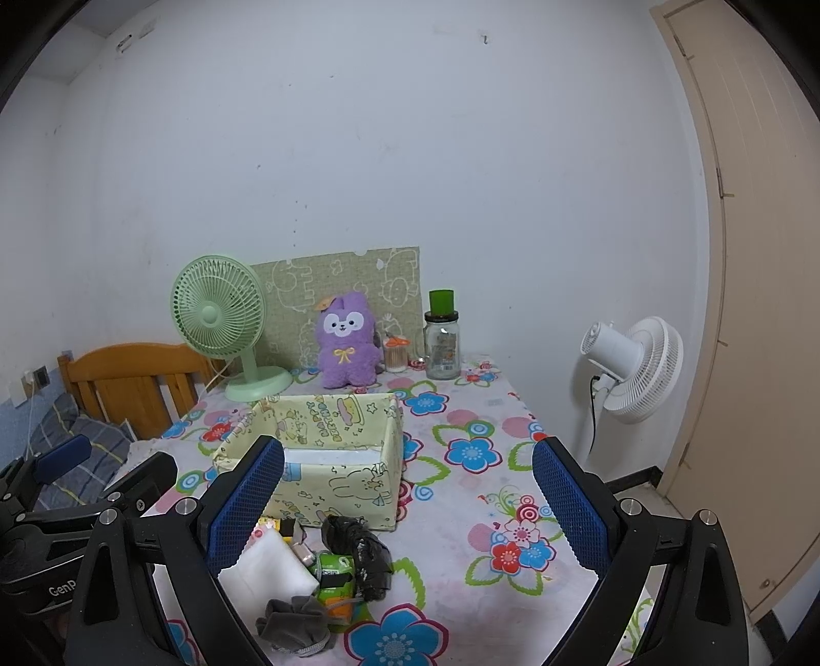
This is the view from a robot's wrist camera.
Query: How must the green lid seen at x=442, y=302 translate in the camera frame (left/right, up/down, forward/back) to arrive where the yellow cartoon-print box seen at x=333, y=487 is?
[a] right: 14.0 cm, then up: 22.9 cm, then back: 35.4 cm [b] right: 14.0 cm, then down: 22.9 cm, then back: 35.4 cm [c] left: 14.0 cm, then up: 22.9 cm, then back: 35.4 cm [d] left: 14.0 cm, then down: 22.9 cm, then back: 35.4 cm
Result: d
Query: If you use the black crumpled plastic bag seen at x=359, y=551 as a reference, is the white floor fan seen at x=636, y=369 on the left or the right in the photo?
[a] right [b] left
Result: a
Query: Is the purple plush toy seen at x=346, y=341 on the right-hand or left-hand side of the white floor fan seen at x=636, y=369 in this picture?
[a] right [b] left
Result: b
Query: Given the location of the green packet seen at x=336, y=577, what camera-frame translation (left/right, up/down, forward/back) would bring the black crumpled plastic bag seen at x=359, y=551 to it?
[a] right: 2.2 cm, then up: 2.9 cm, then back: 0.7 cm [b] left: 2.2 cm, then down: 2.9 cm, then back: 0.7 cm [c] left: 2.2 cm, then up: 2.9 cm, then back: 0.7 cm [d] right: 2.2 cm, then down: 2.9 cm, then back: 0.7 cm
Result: b
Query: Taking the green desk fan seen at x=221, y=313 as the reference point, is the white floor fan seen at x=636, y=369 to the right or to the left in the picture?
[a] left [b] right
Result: b
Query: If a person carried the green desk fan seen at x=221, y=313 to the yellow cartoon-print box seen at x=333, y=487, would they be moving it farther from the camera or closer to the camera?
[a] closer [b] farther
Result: a
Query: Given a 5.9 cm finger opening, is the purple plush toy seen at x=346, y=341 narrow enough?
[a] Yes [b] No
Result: b
